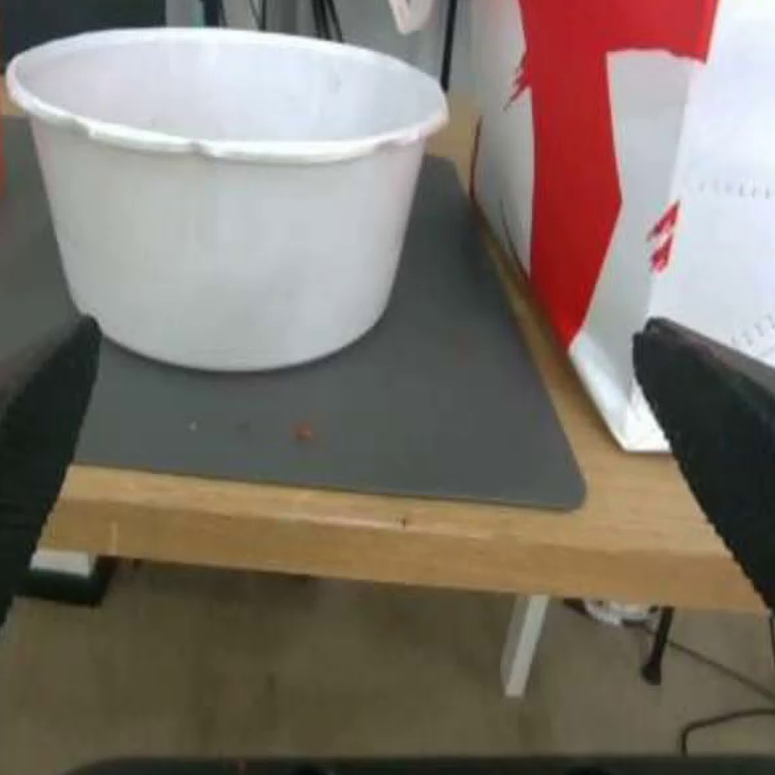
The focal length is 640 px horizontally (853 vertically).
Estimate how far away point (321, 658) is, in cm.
126.7
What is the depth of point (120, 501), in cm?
25.2
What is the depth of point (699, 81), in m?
0.235
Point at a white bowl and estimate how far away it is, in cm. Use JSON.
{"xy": [230, 193], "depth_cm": 26.2}
